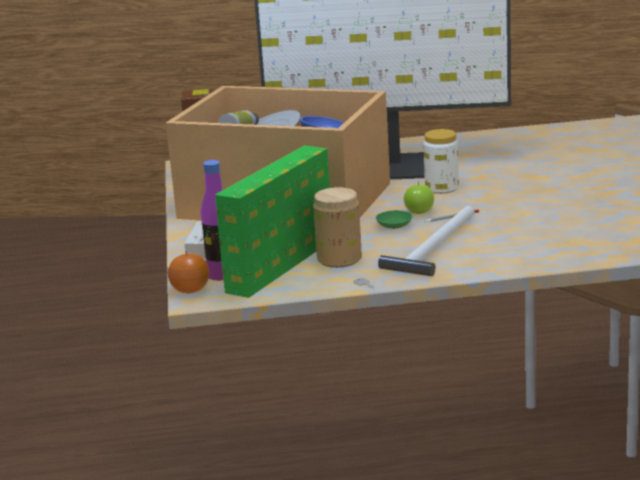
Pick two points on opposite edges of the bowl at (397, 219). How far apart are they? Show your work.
True size ≈ 7.4 cm
Edges: (376, 219), (411, 219)
Size in the image = 411 - 376 = 35 px
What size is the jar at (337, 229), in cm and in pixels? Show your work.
True size ≈ 15.6 cm
Edges: (334, 188), (340, 267)
Size in the image = sqrt((340 - 334)^2 + (267 - 188)^2) = 79 px
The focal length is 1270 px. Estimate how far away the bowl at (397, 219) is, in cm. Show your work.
Depth = focal length * true size / size in the image = 1270 * 7.4 / 35 = 268.5 cm
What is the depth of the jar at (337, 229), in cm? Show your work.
Depth = focal length * true size / size in the image = 1270 * 15.6 / 79 = 250.8 cm
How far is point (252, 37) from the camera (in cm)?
522.3
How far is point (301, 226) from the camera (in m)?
2.508
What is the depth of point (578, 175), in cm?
290.0
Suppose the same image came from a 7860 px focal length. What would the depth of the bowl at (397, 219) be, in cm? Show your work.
Depth = focal length * true size / size in the image = 7860 * 7.4 / 35 = 1661.8 cm
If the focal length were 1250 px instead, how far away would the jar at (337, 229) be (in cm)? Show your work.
Depth = focal length * true size / size in the image = 1250 * 15.6 / 79 = 246.8 cm
